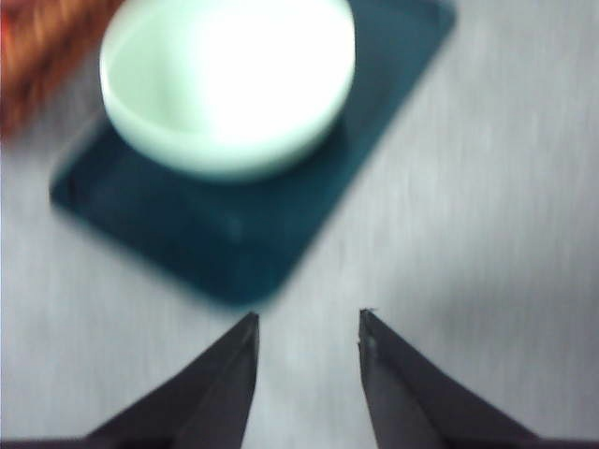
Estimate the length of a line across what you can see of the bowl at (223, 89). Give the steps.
Real span ≈ 12.7 cm
Opposite edges: (102, 90), (348, 90)
Apparent span = 348 − 102 = 246 px
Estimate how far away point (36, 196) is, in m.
0.270
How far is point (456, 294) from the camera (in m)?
0.228
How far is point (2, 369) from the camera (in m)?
0.232
